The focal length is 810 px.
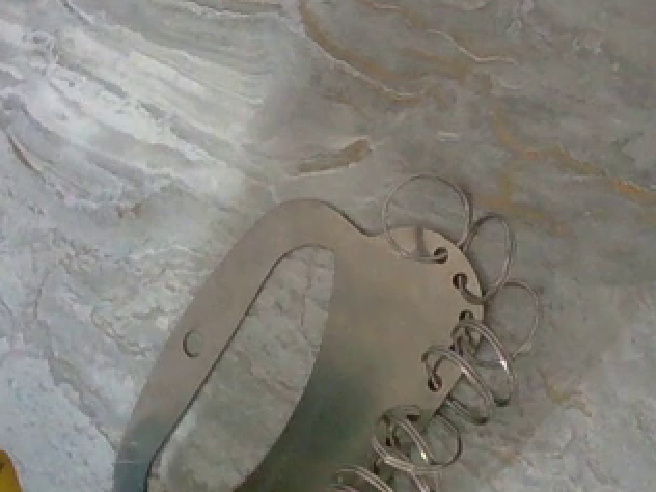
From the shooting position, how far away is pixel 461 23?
21.0 centimetres

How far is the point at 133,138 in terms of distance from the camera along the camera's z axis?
0.903 feet

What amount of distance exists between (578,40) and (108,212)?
0.542 ft

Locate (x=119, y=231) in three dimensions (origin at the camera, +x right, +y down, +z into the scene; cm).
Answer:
(-6.8, -0.5, 27.6)

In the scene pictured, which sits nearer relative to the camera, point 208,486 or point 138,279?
point 208,486

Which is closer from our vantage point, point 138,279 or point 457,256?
point 457,256

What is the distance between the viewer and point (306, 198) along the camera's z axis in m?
0.23

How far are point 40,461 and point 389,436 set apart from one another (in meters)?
0.14

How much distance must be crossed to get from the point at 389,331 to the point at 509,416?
3.9cm

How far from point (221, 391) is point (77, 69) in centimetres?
12.8

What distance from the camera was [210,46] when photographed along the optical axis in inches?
10.19

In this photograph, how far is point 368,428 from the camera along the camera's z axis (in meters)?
0.22

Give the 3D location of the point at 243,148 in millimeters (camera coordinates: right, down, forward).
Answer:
(-25, -30, 249)

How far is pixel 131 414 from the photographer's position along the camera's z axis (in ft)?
0.88

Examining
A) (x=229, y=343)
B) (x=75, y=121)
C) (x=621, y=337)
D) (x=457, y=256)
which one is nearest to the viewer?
(x=621, y=337)

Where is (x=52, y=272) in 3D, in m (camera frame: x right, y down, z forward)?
(-0.094, 0.009, 0.293)

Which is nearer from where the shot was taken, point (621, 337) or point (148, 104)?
point (621, 337)

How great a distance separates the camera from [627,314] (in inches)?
7.19

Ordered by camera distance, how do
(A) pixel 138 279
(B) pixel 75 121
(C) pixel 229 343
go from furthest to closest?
(B) pixel 75 121 > (A) pixel 138 279 > (C) pixel 229 343

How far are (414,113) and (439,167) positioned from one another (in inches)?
0.67

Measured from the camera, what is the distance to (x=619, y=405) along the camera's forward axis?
0.601 ft

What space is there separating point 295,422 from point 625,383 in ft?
0.31

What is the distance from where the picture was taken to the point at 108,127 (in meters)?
0.28
